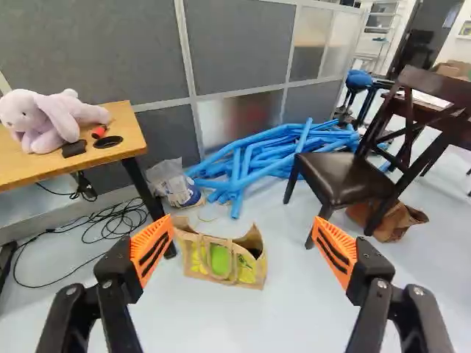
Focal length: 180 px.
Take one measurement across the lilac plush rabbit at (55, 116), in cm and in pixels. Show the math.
True size ~ 17.9 cm
Edges: (55, 94), (55, 149)
Size in pixels = 149 - 94 = 55 px
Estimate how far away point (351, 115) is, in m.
2.535
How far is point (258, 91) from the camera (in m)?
1.437
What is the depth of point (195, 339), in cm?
75.6
